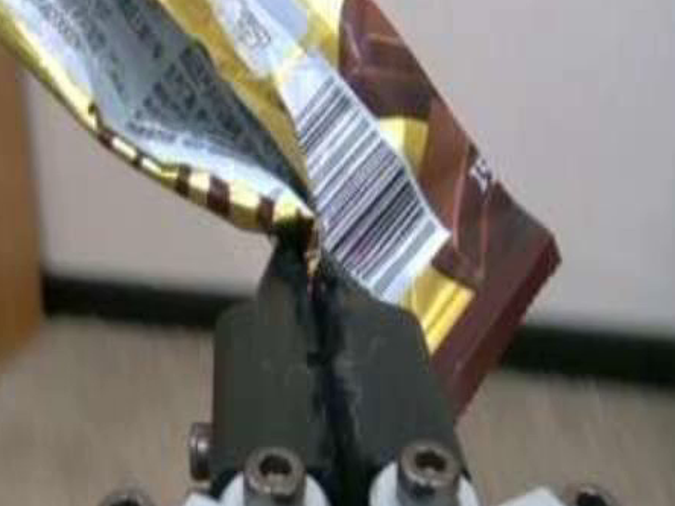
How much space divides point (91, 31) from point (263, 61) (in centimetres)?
3.2

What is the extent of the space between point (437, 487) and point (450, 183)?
0.259 feet

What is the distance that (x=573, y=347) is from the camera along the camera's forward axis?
769 mm

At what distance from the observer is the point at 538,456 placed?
2.256ft

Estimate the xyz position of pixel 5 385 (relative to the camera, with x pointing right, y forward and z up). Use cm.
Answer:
(-36.7, 76.9, -10.9)

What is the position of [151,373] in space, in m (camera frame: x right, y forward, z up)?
(-0.208, 0.796, -0.100)

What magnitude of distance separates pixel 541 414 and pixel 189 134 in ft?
2.17

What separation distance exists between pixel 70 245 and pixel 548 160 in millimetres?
540

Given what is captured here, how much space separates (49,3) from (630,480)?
63.7cm

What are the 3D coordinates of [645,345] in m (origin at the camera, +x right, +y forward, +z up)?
(0.290, 0.754, -0.068)

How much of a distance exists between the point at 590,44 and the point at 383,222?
61.1cm

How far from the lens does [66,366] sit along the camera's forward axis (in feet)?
2.63

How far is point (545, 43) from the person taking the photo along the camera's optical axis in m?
0.72

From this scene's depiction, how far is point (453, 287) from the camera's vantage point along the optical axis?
0.526ft

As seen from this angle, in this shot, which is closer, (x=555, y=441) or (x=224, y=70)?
(x=224, y=70)

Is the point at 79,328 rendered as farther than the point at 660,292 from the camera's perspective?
Yes

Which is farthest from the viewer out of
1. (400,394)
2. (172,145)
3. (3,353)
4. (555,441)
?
(3,353)

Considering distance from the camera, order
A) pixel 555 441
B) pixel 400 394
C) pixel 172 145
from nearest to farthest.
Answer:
1. pixel 400 394
2. pixel 172 145
3. pixel 555 441

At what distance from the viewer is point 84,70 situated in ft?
0.42

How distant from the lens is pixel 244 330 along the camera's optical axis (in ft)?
0.40

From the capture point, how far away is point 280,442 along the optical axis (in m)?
0.10

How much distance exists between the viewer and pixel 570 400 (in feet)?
2.51

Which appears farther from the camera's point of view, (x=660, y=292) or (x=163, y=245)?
(x=163, y=245)
